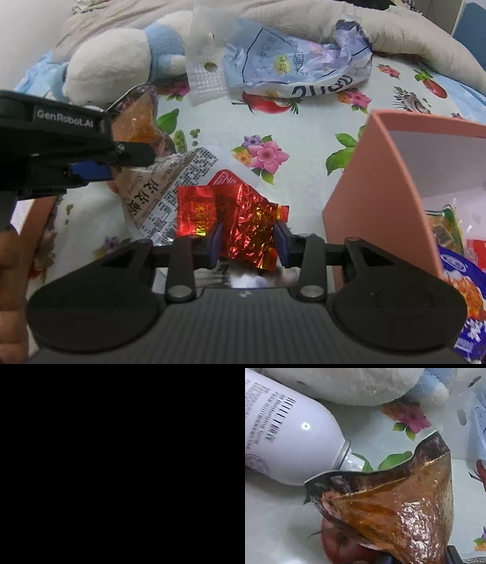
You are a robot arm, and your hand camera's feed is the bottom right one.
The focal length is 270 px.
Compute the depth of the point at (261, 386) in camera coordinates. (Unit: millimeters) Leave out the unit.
157
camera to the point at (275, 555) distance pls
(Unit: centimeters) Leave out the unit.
16.5
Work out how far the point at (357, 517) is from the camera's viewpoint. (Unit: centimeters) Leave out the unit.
13.4
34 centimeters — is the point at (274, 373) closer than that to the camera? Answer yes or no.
yes
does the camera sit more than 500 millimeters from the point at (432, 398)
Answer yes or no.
no
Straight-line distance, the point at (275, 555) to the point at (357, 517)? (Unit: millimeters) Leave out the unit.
73
